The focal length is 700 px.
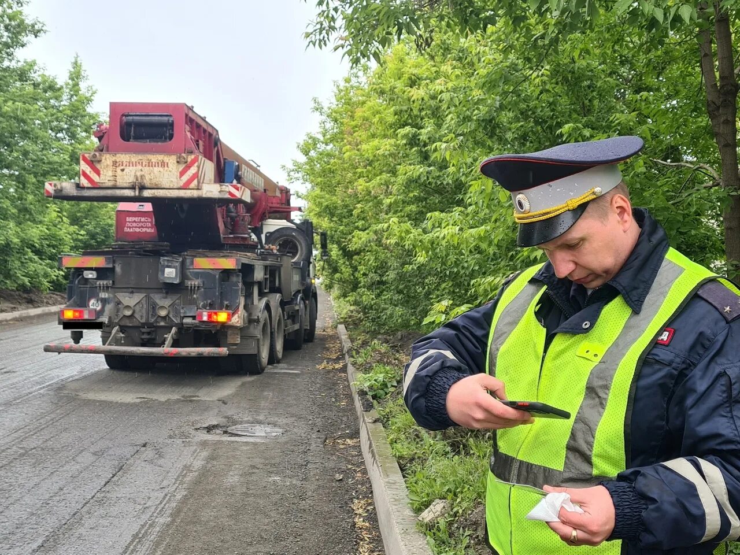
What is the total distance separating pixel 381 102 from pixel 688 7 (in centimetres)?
1201

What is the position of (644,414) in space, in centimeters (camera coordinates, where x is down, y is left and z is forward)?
(31, -61, 158)

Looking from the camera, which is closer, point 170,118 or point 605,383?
point 605,383

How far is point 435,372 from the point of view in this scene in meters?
1.91

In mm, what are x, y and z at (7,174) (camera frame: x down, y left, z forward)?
(-2636, 9305, 18109)

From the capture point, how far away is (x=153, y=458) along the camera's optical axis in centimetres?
584

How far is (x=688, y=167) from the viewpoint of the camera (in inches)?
181

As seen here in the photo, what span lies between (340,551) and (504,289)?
2.62m

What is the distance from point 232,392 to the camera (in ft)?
29.3

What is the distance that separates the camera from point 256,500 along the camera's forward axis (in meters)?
4.95

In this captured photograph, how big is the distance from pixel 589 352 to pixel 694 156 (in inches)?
157

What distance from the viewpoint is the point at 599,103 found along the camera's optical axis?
18.2 feet

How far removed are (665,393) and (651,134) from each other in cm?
394

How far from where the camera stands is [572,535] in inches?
57.5

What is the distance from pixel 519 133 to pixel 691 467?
403 centimetres

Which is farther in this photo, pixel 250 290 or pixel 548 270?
pixel 250 290

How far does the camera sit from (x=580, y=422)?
1.65 meters

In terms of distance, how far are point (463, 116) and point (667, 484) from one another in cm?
420

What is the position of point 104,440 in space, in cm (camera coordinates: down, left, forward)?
(147, 240, 637)

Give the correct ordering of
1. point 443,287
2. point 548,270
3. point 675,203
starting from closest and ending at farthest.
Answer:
point 548,270
point 675,203
point 443,287

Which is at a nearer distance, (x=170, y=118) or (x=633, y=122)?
(x=633, y=122)

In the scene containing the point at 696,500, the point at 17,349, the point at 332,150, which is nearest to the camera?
the point at 696,500

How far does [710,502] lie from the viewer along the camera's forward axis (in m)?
1.43
